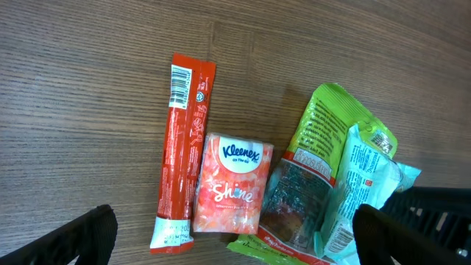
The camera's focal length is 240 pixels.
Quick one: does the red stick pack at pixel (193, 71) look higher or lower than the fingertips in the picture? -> The red stick pack at pixel (193, 71) is higher in the picture.
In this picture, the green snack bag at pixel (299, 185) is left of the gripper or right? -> right
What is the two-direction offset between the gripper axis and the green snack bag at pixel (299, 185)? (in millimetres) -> It's 56 mm right and 59 mm down.
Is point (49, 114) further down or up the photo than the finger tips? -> Point (49, 114) is further up in the photo.
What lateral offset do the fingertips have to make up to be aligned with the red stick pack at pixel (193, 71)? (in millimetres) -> Close to 33 mm left.
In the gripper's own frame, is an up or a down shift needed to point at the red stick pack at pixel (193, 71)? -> Go up.
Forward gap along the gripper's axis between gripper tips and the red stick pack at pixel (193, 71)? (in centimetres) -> 12.0 cm forward.
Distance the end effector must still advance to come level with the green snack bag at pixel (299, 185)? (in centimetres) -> Roughly 9.5 cm ahead of the tips.
